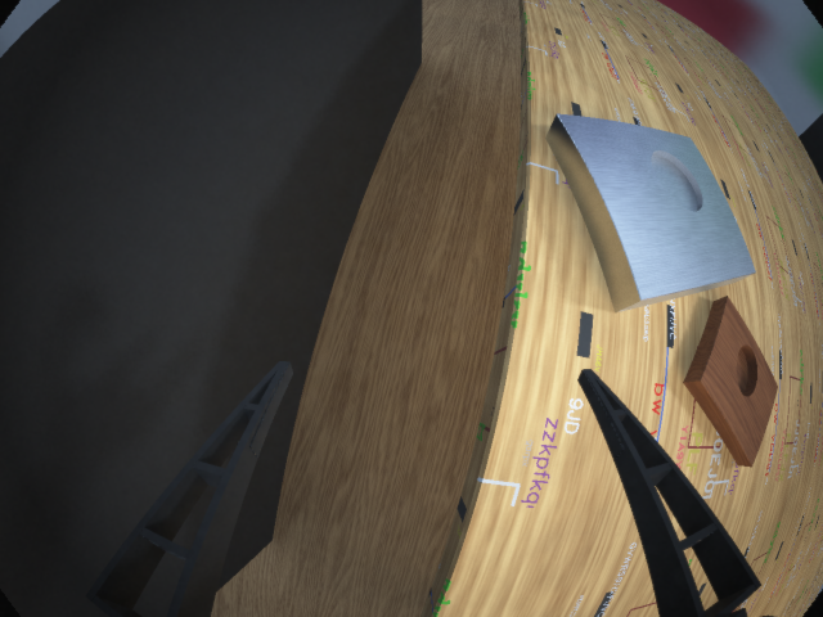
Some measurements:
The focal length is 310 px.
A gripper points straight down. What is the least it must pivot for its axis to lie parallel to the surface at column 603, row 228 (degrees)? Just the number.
0
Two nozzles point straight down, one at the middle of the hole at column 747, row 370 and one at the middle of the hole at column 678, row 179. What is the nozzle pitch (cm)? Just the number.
14
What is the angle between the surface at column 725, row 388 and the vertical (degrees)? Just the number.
90
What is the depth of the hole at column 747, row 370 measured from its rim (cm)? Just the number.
1
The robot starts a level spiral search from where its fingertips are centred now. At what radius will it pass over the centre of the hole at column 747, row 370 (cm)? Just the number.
22
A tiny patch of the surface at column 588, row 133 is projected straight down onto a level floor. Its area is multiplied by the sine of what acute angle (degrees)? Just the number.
90
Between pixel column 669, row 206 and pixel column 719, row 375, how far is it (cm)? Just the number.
11
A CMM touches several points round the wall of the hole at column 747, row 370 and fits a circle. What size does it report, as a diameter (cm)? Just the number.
4
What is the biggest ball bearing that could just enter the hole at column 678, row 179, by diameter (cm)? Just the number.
5
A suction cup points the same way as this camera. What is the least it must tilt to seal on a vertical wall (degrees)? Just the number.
75
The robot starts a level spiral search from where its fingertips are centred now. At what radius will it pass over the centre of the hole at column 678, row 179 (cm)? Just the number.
22
